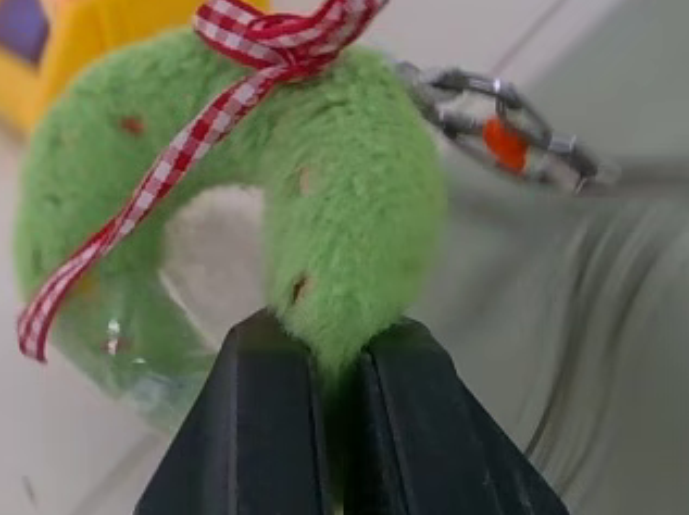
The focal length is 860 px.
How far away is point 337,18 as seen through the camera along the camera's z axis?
0.092m

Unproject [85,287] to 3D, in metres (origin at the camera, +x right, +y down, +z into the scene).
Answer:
(-0.035, 0.004, 0.112)

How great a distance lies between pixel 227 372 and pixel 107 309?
0.041m

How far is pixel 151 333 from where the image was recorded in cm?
11.4

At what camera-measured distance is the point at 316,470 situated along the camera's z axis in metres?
0.067

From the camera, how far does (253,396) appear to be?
0.241 feet

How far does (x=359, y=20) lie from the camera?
92 millimetres

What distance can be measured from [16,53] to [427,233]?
0.386 m

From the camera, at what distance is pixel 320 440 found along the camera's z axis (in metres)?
0.069

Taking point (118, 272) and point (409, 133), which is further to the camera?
point (118, 272)

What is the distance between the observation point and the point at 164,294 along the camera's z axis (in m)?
0.111

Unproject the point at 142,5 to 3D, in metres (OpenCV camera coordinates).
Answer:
(-0.096, -0.121, 0.403)

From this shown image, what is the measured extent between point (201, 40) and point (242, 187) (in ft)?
0.057

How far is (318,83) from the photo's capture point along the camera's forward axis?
94 millimetres

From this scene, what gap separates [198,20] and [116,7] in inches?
12.69

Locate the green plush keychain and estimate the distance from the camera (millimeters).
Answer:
(294, 179), 92 millimeters
